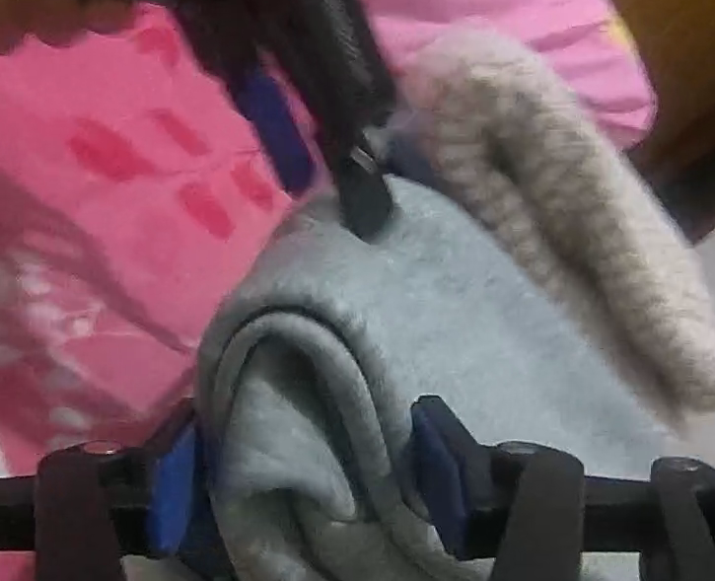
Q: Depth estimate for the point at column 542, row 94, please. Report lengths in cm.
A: 28.6 cm, roughly.
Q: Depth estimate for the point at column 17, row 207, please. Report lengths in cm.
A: 30.0 cm, roughly.
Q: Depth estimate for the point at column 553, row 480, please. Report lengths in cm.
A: 8.9 cm, roughly.
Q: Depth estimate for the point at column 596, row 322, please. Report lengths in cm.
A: 31.0 cm, roughly.
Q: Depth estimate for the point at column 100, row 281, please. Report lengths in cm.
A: 32.1 cm, roughly.
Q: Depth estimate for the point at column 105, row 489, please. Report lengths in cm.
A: 8.7 cm, roughly.
